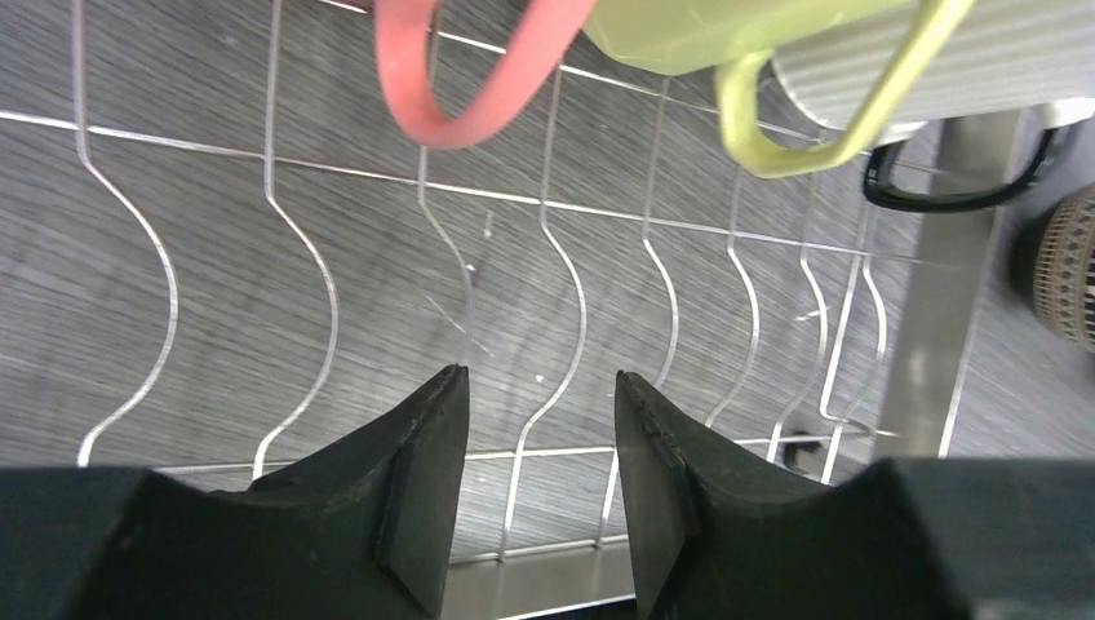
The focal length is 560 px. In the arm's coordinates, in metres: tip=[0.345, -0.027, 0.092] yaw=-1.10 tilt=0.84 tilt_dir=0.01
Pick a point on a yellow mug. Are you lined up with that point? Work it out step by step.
Yellow mug: at (670, 38)
Going straight down, the gripper lands at: (454, 336)
Error right in the picture ≈ 0.040 m
Error up in the picture ≈ 0.092 m
Picture right, in the arm's axes = (cos(yaw), sin(yaw)) = (cos(-1.10), sin(-1.10)) = (0.454, -0.891)
Picture up, in the arm's axes = (-sin(yaw), cos(yaw)) = (0.891, 0.454)
Move = error right * picture right + error up * picture up = 0.040 * (0.454, -0.891) + 0.092 * (0.891, 0.454) = (0.100, 0.006) m
Goal = tip + move = (0.345, -0.027) + (0.100, 0.006) = (0.445, -0.021) m
Length of the move = sqrt(0.100^2 + 0.006^2) = 0.100 m
Lined up (within 0.02 m)? 0.100 >= 0.02, so no
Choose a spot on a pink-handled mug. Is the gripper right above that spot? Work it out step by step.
Pink-handled mug: at (549, 26)
Going straight down, the gripper lands at: (454, 336)
Error right in the picture ≈ -0.015 m (as if seen from straight overhead; perspective puts the point's pixel right of the landing spot)
Error up in the picture ≈ 0.075 m
Picture right, in the arm's axes = (cos(yaw), sin(yaw)) = (cos(-1.10), sin(-1.10)) = (0.454, -0.891)
Picture up, in the arm's axes = (-sin(yaw), cos(yaw)) = (0.891, 0.454)
Move = error right * picture right + error up * picture up = -0.015 * (0.454, -0.891) + 0.075 * (0.891, 0.454) = (0.060, 0.047) m
Goal = tip + move = (0.345, -0.027) + (0.060, 0.047) = (0.405, 0.020) m
Length of the move = sqrt(0.060^2 + 0.047^2) = 0.076 m
Lined up (within 0.02 m)? 0.076 >= 0.02, so no
